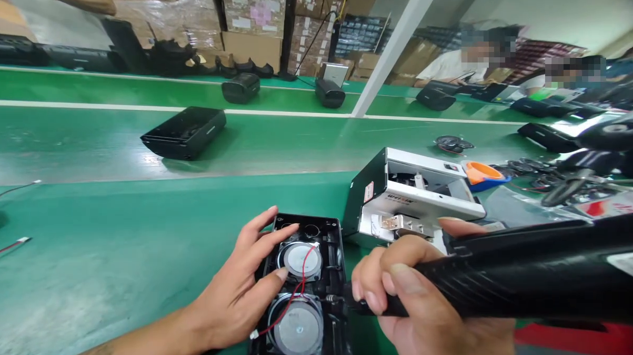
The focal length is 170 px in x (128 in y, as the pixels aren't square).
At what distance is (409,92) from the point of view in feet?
6.02

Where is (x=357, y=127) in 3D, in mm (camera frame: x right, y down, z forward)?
(153, -258, 672)

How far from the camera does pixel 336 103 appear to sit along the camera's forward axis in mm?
765

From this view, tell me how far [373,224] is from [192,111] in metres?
0.57

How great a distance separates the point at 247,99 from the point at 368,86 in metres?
0.46

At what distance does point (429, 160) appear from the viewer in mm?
288

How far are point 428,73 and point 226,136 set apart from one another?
195.0 cm

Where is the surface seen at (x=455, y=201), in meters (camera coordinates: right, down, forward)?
(0.170, 0.040, 0.229)

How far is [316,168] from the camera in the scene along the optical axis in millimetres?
429

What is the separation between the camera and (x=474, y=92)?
5.011 feet

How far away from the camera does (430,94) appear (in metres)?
1.02

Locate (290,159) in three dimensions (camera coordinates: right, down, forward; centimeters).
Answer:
(-7.0, -6.4, 43.5)

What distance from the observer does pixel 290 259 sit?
0.698ft

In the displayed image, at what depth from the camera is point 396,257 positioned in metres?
0.13

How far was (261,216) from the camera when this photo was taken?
8.61 inches

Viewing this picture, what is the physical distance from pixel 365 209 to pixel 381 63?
2.112 ft
